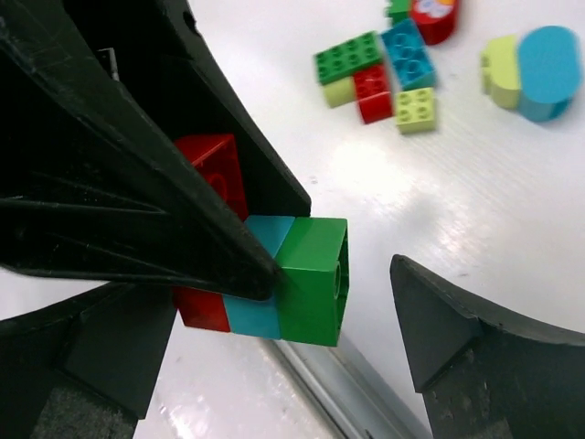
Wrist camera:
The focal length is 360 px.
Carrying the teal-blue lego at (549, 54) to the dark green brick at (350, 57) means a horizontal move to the left in the frame.
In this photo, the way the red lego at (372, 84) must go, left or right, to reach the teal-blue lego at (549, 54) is right.
